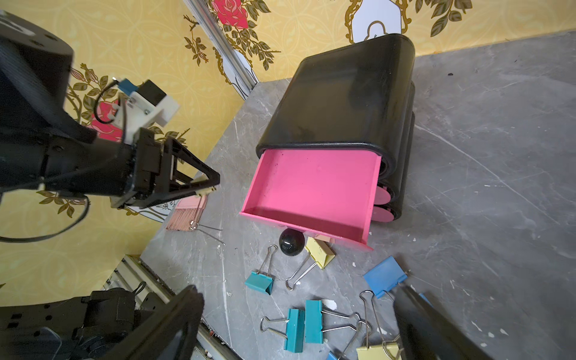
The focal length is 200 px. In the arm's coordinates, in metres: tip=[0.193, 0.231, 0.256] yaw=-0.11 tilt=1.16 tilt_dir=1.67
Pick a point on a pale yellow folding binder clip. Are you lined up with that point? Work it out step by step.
Pale yellow folding binder clip: pixel (319, 250)
Spot straight below the gripper: (372, 330)
Offset right in the image: about -0.062 m
Offset up in the image: about 0.104 m
Image right, in the arm's axes = (cos(yaw), sin(yaw)) = (cos(-0.11), sin(-0.11)) = (0.994, -0.110)
Image up, in the arm's axes = (-sin(yaw), cos(yaw)) = (0.110, 0.994)
Move = offset right * image right + offset up * image up = -0.062 * (0.994, -0.110) + 0.104 * (0.110, 0.994) = (-0.050, 0.110) m
New position = tip + move = (0.193, 0.231) + (-0.050, 0.110) = (0.143, 0.341) m
Distance to move = sqrt((-0.050)^2 + 0.110^2) = 0.121 m
Lined up (within 0.02 m)? 0.121 >= 0.02, so no
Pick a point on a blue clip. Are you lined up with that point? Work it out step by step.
Blue clip: pixel (387, 275)
Spot straight below the gripper: (372, 330)
Offset right in the image: about 0.035 m
Offset up in the image: about 0.059 m
Image right, in the arm's axes = (cos(yaw), sin(yaw)) = (cos(-0.11), sin(-0.11)) = (0.994, -0.110)
Image up, in the arm's axes = (-sin(yaw), cos(yaw)) = (0.110, 0.994)
Move = offset right * image right + offset up * image up = 0.035 * (0.994, -0.110) + 0.059 * (0.110, 0.994) = (0.041, 0.055) m
New position = tip + move = (0.193, 0.231) + (0.041, 0.055) = (0.234, 0.286) m
Distance to move = sqrt(0.041^2 + 0.055^2) = 0.069 m
Lined up (within 0.02 m)? 0.069 >= 0.02, so no
